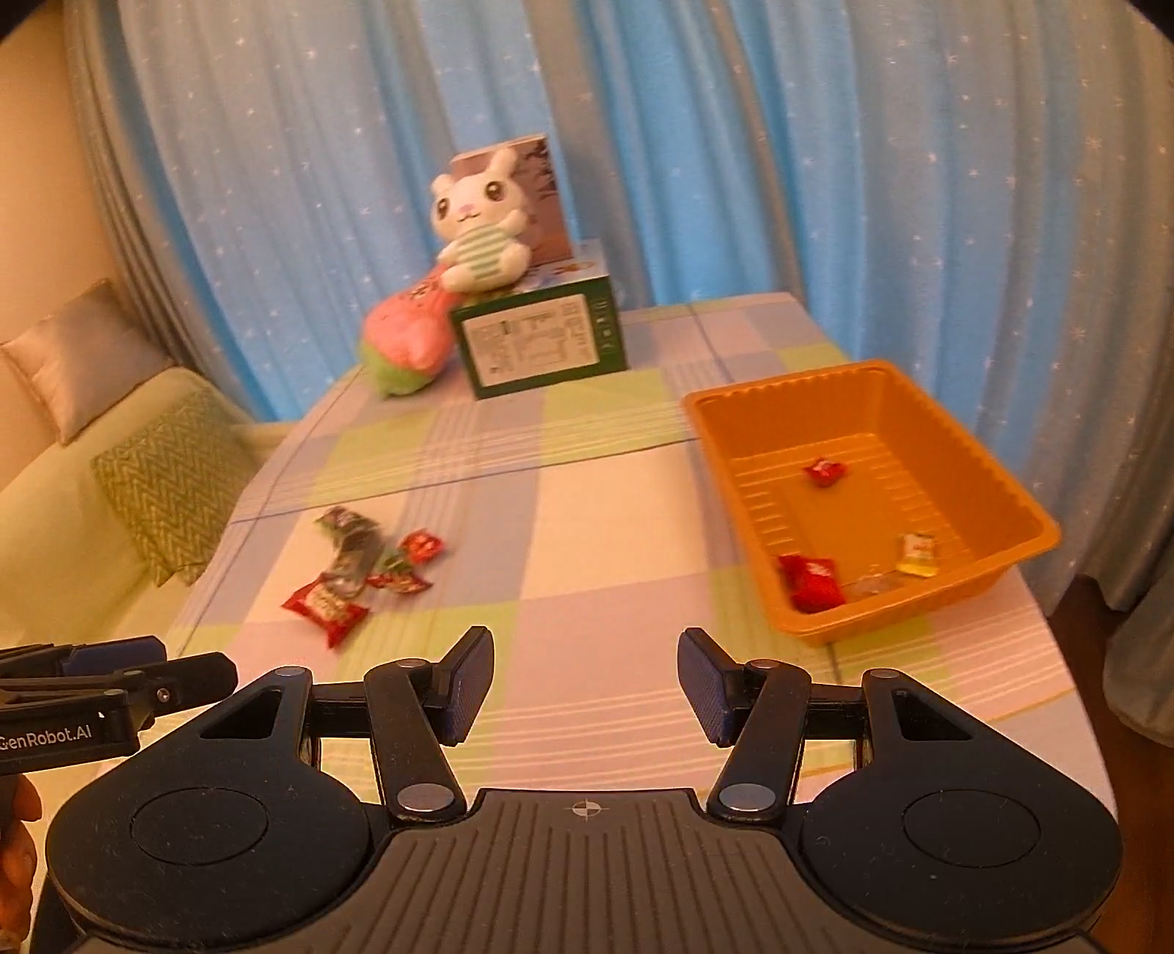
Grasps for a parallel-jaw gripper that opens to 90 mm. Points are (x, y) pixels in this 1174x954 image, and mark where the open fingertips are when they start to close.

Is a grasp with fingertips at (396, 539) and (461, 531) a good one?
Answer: No

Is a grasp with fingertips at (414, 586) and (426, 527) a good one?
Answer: No

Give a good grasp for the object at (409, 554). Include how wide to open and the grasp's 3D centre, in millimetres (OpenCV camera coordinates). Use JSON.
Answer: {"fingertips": [[370, 602], [447, 541]], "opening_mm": 89, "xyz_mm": [-154, 55, 465]}

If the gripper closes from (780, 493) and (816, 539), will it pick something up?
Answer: No

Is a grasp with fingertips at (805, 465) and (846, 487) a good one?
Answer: Yes

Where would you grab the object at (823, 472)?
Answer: [[801, 460], [839, 498]]

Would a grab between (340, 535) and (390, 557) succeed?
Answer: No

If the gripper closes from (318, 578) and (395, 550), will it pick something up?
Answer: Yes

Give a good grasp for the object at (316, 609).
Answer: [[325, 560], [403, 529]]

